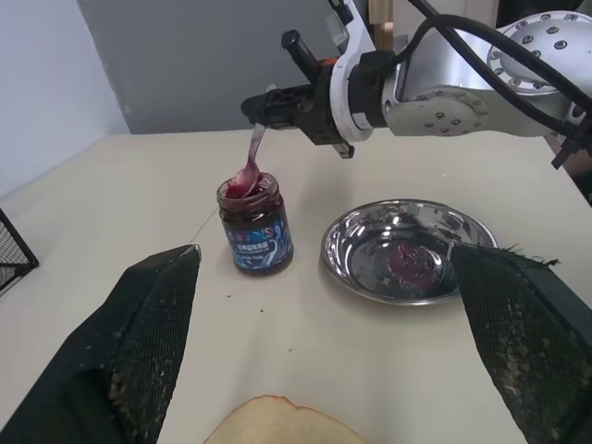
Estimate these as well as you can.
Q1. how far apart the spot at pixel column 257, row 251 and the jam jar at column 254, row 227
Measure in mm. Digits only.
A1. 24

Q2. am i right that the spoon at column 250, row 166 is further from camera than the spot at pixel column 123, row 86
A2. no

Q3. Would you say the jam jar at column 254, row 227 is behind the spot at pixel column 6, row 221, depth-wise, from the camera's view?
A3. no

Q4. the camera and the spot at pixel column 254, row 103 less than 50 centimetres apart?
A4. yes

